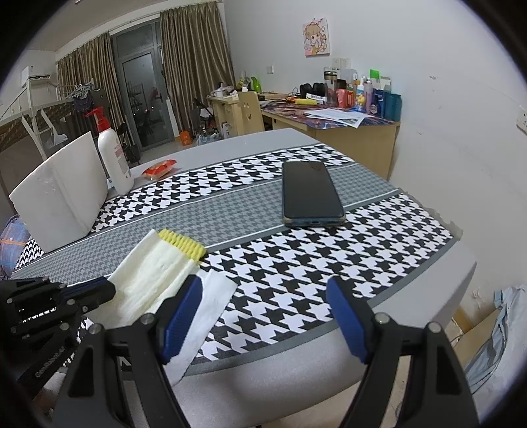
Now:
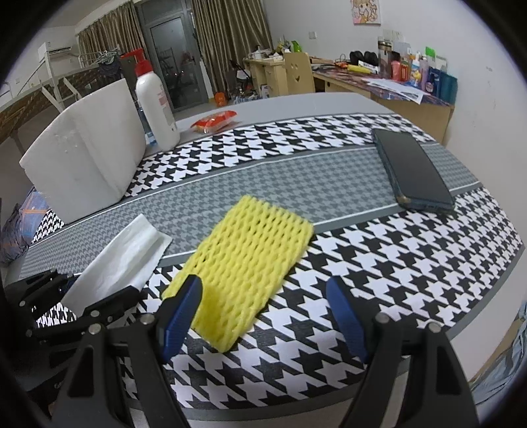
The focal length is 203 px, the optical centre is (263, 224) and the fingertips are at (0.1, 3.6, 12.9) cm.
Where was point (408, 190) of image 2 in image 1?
[292, 212]
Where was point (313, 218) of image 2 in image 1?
[209, 242]
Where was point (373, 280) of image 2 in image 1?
[245, 283]
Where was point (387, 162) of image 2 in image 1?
[283, 191]
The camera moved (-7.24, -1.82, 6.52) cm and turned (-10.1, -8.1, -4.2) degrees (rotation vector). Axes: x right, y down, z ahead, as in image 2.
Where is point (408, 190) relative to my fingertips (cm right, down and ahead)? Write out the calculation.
Same point in image 1: (292, 212)
Lens distortion: too large to triangulate
Depth by eye ≈ 15.9 cm
Right of the camera ≈ 14.1 cm
Down from the camera ≈ -3.3 cm
Offset = (right, down, depth) - fingertips = (14.1, -3.3, 15.9) - (0.1, 3.6, 12.9) = (14.0, -6.9, 3.0) cm
Would closing now pinch that exact spot? no
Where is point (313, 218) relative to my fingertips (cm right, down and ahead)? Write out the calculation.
Same point in image 1: (209, 242)
Lens distortion: small
Without the rotation = (209, 242) rotated by (10.1, 8.1, 4.2) degrees = (239, 203)
Disparity in x = 239 - 313 = -74 px
Pixels from centre = 239 - 263 = -24 px
Depth = (focal length · move right - pixels from centre · move ahead) / disparity = (203 · (-7.24) - (-24) · 6.52) / (-74) = (-1469.72 - (-156.48)) / (-74) = -1313.24 / (-74) = 17.7 cm
Right of the camera = (x - centre x) · depth / focal length = (313 - 263) · 17.7 / 203 = 4.4 cm
Down from the camera = (y - centre y) · depth / focal length = (218 - 224) · 17.7 / 203 = -0.5 cm
Offset = (right, down, depth) - fingertips = (4.4, -0.5, 17.7) - (0.1, 3.6, 12.9) = (4.3, -4.1, 4.8) cm
Would closing now pinch that exact spot? no
